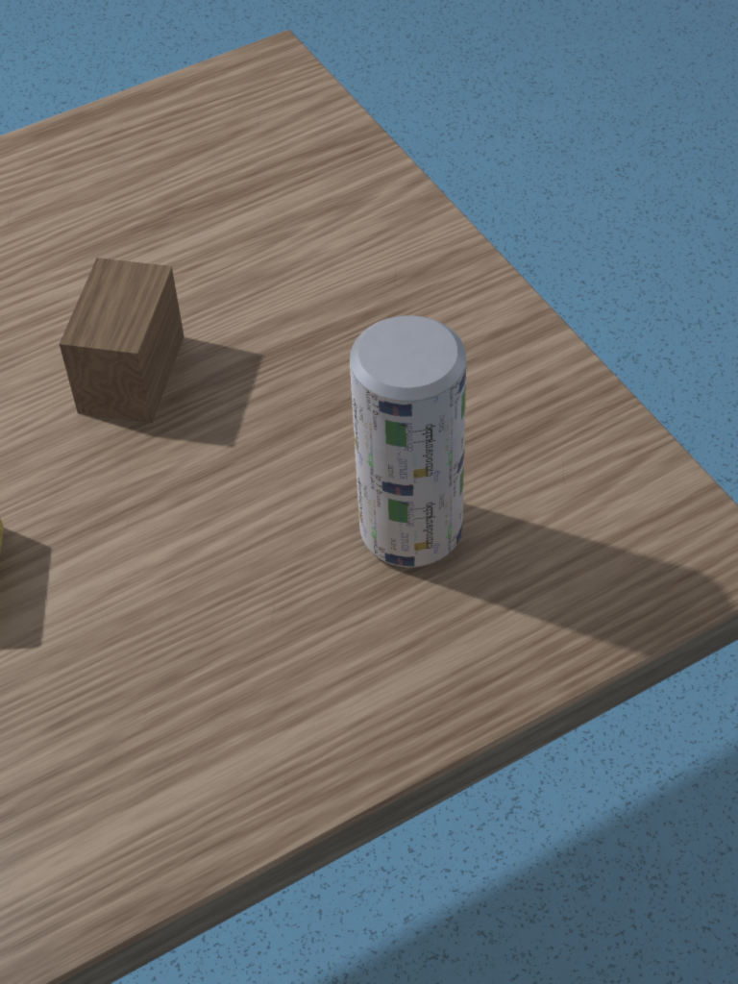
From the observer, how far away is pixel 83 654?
2.557 feet

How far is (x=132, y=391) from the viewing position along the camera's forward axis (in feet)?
2.806

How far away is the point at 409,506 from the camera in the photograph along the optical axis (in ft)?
2.502

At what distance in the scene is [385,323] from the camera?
72.8 centimetres

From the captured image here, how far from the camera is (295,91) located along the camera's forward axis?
1.053m

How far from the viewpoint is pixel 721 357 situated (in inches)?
75.03

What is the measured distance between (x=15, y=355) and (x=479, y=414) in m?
0.269

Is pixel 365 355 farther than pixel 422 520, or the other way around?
pixel 422 520

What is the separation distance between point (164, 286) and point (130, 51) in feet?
5.178

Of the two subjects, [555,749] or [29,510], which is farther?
[555,749]

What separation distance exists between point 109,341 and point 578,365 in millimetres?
260

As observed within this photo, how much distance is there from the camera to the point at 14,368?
2.962ft

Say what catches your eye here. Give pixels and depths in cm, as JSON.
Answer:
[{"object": "can", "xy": [409, 438], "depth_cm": 72.3}]

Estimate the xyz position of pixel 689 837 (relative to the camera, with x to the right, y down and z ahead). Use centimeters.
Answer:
(30.7, 33.1, 151.6)

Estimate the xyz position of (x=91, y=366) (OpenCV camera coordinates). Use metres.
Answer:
(-0.148, -0.067, 0.845)

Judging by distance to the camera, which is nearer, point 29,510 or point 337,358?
point 29,510

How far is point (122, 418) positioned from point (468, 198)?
1302mm

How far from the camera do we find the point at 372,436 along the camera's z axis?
2.401 ft
